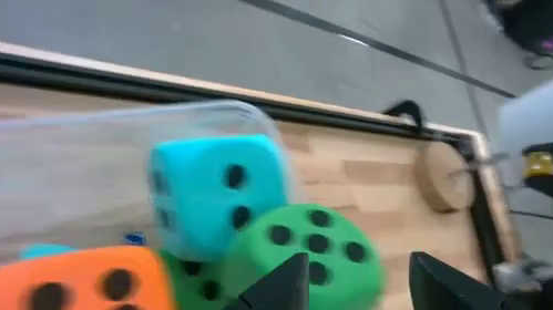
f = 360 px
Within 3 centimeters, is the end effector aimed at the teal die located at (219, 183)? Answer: no
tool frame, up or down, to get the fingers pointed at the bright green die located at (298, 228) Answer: Go down.
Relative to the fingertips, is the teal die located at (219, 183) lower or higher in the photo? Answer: The teal die located at (219, 183) is higher in the photo.
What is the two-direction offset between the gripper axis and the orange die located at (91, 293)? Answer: Move the gripper 12.9 centimeters left and 4.8 centimeters down.
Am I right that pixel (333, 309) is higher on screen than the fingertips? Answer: No.
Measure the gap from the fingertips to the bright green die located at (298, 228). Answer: My estimate: 11.6 centimeters.
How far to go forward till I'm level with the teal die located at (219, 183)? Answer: 12.4 centimeters in the pointing direction.
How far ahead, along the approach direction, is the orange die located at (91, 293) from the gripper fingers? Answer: That'd be 5.4 centimeters.
